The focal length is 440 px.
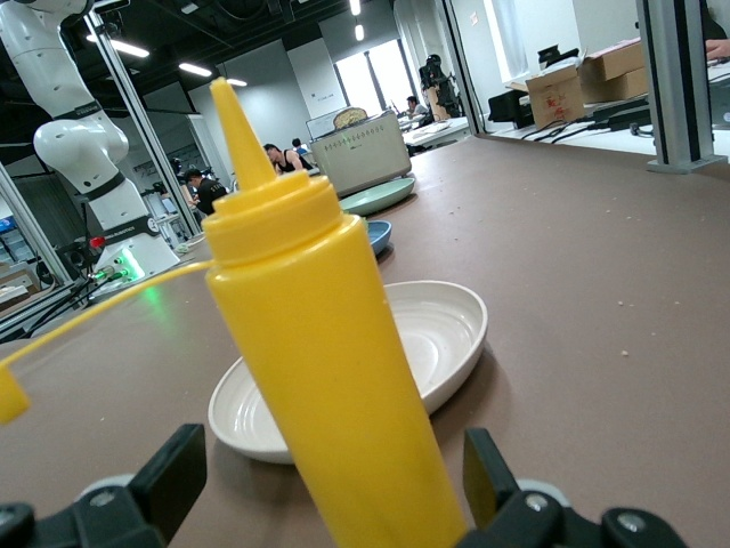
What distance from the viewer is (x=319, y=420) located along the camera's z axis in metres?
0.12

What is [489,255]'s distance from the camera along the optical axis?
17.74 inches

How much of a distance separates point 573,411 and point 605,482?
0.04 metres

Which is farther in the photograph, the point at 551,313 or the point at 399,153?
the point at 399,153

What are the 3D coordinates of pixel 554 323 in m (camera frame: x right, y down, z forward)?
(0.124, 0.032, 0.291)

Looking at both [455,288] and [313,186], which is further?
[455,288]

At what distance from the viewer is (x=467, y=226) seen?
57.8 centimetres

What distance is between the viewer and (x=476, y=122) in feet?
5.29

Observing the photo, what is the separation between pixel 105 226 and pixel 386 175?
0.71m

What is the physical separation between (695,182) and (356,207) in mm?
557

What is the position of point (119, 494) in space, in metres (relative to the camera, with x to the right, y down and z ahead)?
(-0.061, 0.054, 0.107)

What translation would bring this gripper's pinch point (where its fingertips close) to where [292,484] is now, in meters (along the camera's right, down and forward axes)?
(-0.029, 0.051, 0.070)

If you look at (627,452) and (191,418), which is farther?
(191,418)

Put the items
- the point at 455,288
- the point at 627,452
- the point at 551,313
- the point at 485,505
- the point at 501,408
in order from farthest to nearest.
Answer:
the point at 455,288
the point at 551,313
the point at 501,408
the point at 627,452
the point at 485,505

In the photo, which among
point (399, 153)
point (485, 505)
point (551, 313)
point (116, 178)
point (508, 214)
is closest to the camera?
point (485, 505)

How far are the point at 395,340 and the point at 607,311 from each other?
214mm

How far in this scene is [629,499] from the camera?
6.40 inches

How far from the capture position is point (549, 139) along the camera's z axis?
101.7cm

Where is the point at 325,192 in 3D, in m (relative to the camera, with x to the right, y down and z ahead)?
(-0.011, -0.022, 0.116)

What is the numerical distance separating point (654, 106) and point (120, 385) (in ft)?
2.15

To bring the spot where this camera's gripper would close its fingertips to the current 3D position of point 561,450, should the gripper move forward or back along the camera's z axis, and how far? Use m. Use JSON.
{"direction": "forward", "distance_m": 0.030}

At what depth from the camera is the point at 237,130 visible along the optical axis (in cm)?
11.3

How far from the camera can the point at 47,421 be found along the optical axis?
44.0cm

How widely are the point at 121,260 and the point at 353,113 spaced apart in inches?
28.28

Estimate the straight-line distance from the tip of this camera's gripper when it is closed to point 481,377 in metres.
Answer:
0.13

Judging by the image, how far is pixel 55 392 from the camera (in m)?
0.52

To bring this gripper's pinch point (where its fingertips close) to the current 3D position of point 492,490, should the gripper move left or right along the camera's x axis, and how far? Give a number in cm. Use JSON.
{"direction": "right", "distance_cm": 4.3}
